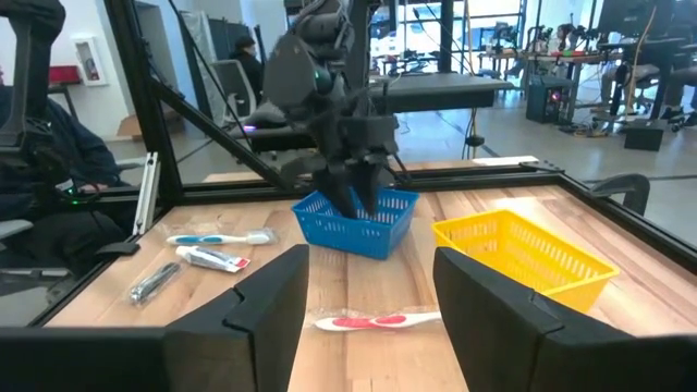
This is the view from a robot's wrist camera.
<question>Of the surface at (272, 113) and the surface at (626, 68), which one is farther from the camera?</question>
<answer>the surface at (626, 68)</answer>
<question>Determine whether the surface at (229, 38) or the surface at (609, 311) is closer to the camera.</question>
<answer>the surface at (609, 311)</answer>
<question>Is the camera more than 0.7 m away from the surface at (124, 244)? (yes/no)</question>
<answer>no</answer>
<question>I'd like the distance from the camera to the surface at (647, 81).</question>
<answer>roughly 3.61 m</answer>
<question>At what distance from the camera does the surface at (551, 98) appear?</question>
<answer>roughly 4.07 m</answer>
